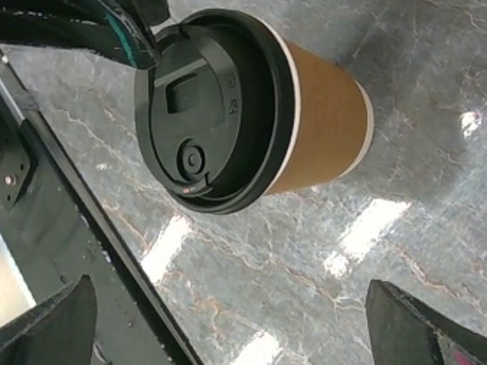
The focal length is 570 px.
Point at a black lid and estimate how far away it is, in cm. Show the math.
Position in the image: (216, 104)
Opposite edges: (215, 10), (215, 212)
Size in the image = 212 - 10 = 202 px
True size ≈ 8.6 cm
Depth = focal length * true size / size in the image = 570 * 8.6 / 202 = 24.3 cm
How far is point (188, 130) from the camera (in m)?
0.242
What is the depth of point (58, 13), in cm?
20.2
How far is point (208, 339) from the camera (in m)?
0.395
